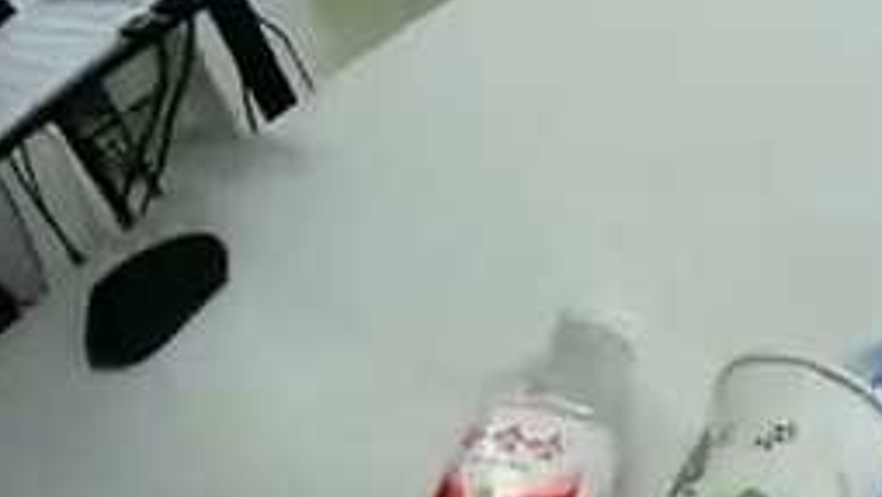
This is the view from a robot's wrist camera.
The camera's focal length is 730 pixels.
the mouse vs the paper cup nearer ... The paper cup.
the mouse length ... 0.104 metres.
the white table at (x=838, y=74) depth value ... 0.360 metres.
